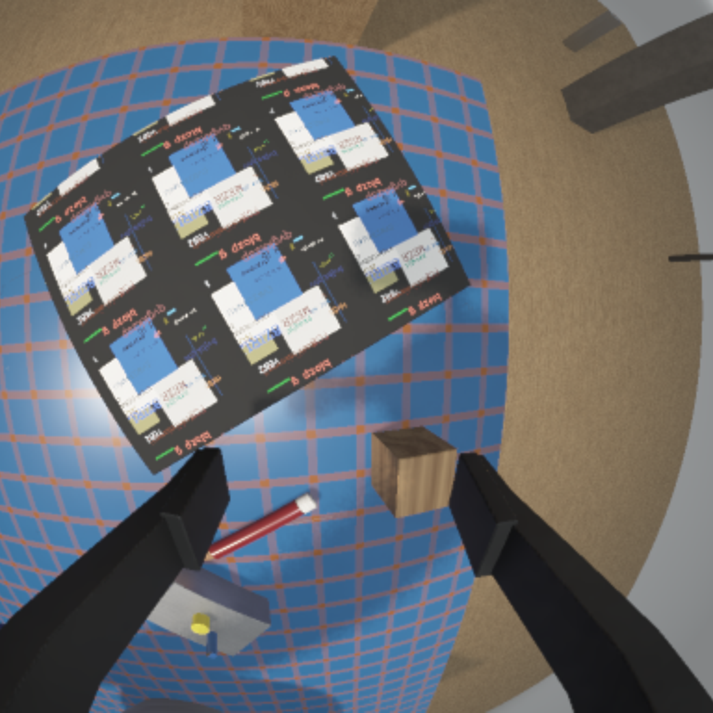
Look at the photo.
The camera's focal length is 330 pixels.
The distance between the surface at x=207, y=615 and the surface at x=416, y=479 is 163 mm.
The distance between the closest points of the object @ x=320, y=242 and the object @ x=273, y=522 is 65 mm.
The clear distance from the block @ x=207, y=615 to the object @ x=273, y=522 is 4 mm.
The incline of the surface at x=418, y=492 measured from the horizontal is 0°.
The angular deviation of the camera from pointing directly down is 18°.
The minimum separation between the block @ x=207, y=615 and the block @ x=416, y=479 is 120 mm.
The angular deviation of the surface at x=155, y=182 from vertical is 90°.
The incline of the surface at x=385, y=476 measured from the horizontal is 90°.
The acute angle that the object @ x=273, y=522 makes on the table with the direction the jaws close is 31°.
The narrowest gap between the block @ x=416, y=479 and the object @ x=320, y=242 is 55 mm.
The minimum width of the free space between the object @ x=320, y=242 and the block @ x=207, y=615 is 81 mm.
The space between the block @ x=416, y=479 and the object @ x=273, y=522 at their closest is 37 mm.
